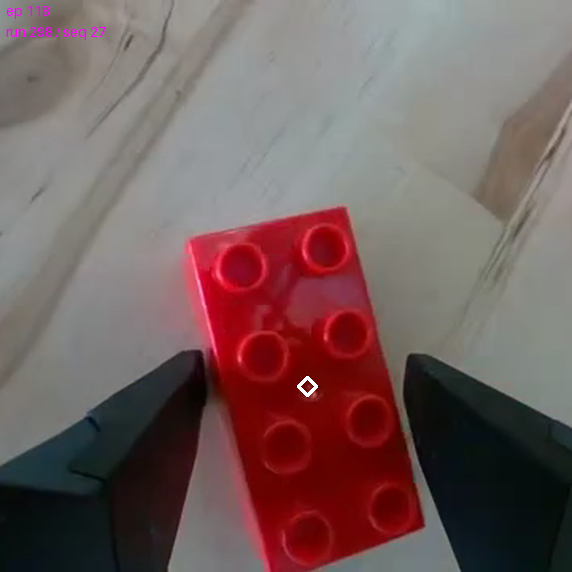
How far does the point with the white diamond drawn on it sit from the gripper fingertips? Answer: 2.2 centimeters
